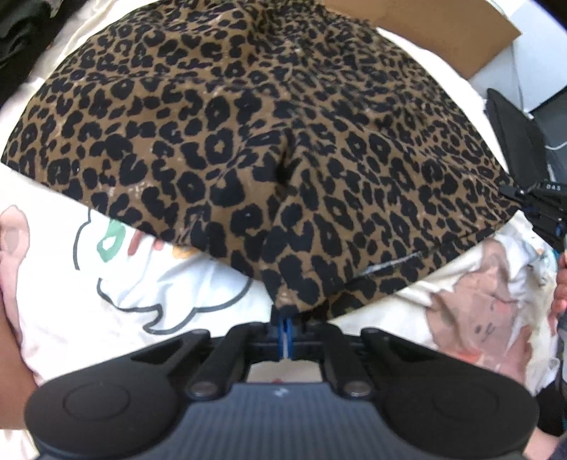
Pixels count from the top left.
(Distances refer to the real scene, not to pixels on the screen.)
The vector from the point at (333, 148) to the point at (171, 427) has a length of 8.2 in.
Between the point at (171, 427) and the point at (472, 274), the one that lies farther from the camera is the point at (472, 274).
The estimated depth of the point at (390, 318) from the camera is 7.9 in.
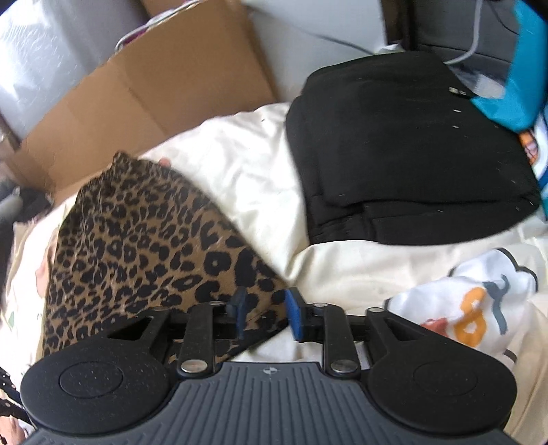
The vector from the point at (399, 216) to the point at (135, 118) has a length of 19.3 in.
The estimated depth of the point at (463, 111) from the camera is 7.8 in.
